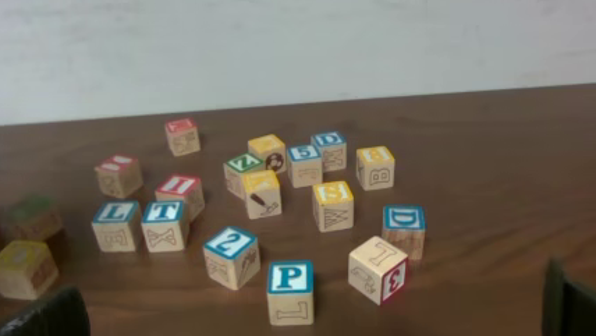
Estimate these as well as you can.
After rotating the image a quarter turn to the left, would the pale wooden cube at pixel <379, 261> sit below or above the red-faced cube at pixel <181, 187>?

above

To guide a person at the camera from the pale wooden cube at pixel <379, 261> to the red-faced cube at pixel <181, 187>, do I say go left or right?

left

